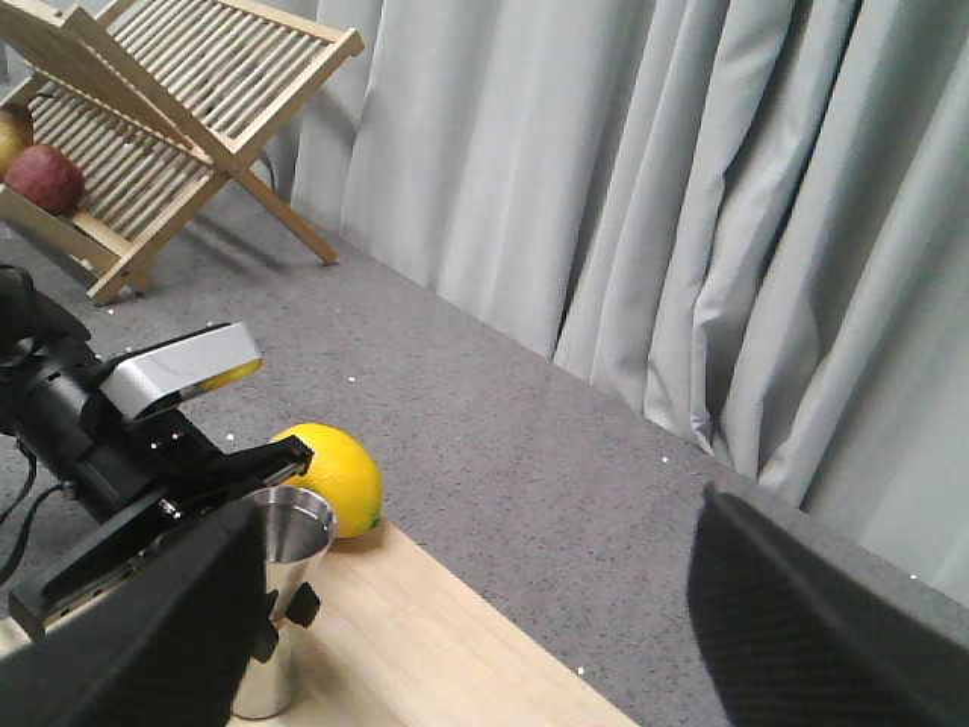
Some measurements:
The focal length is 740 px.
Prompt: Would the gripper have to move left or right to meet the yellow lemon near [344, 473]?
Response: left

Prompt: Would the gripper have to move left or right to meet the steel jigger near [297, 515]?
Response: left

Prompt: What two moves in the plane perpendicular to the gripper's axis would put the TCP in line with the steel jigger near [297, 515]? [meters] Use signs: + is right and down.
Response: [-0.09, 0.12]

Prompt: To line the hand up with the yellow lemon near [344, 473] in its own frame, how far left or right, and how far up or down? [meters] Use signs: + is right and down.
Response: [-0.09, 0.16]

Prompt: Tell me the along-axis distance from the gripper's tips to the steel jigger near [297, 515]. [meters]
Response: 0.20

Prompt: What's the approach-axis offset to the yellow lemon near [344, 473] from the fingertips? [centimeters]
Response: 31

